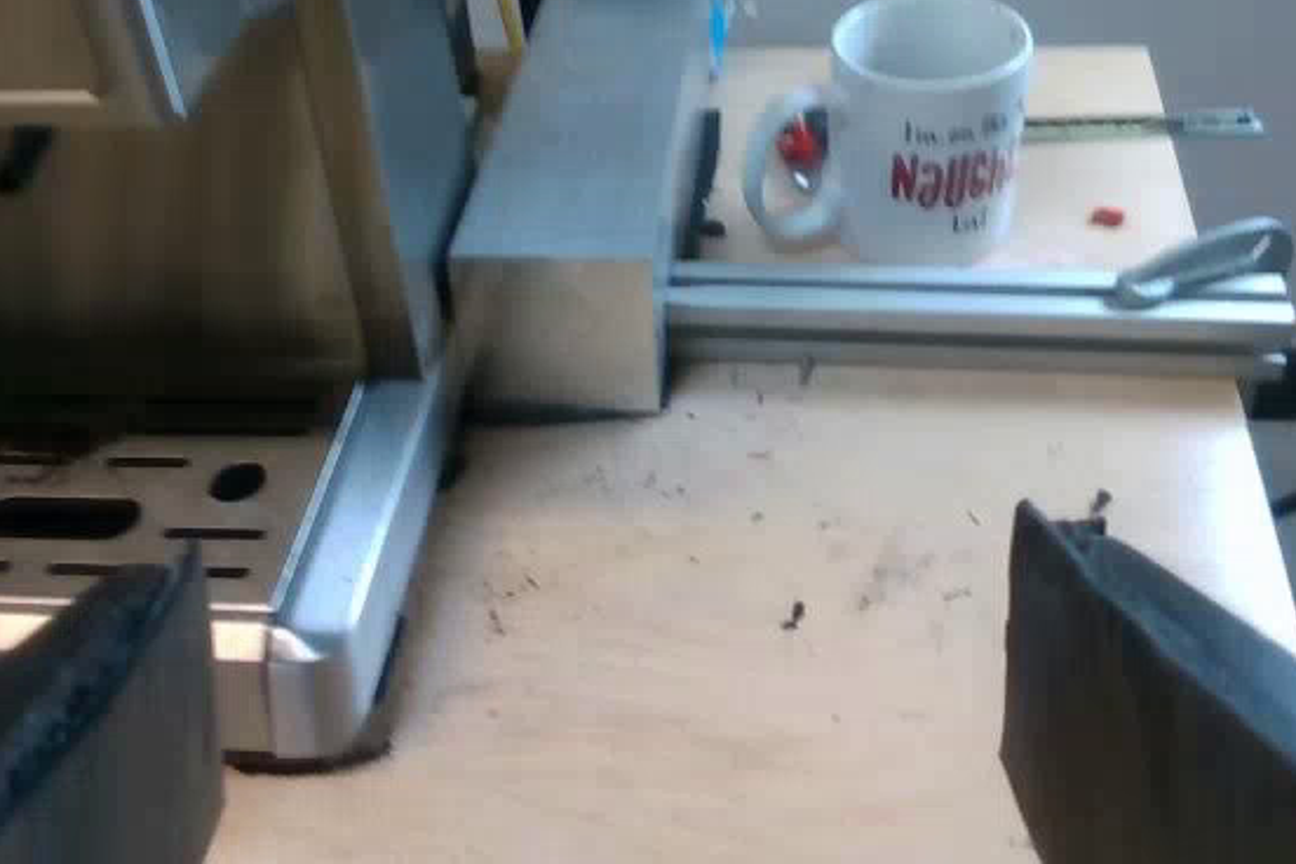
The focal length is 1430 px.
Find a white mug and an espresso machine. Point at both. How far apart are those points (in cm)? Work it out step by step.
White mug: pixel (923, 102), depth ≈ 57.3 cm
Espresso machine: pixel (146, 118), depth ≈ 32.6 cm
Offset across the image ≈ 23.6 cm
Depth offset = 57.3 - 32.6 = 24.7 cm
Total distance = sqrt(offset across the image^2 + depth offset^2) = sqrt(23.6^2 + 24.7^2) = 34.2 cm
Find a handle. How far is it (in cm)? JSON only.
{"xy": [799, 228], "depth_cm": 63.3}
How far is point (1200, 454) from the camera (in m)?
0.530
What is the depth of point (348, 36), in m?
0.449
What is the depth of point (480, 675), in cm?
48.0
